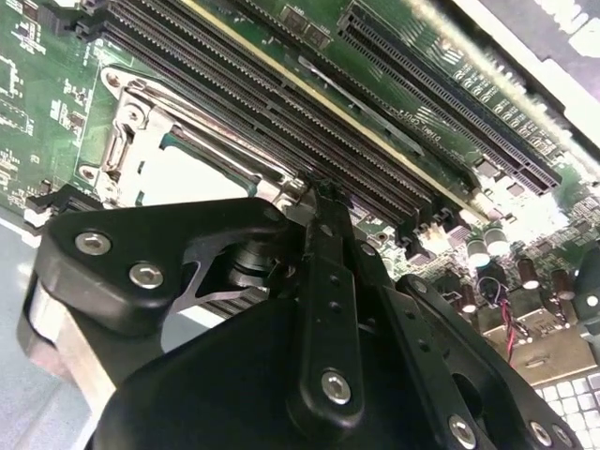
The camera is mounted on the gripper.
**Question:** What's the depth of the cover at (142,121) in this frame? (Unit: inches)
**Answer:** I'd estimate 5.5 inches.

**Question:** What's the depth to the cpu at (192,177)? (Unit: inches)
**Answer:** 6.1 inches, roughly.

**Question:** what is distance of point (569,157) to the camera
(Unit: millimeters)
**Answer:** It's roughly 126 millimeters from the lens.

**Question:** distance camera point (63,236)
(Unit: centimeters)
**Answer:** It's roughly 6.8 centimeters from the lens.

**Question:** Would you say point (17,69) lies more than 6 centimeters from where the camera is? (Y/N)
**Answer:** Y

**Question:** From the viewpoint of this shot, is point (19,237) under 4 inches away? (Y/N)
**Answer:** N

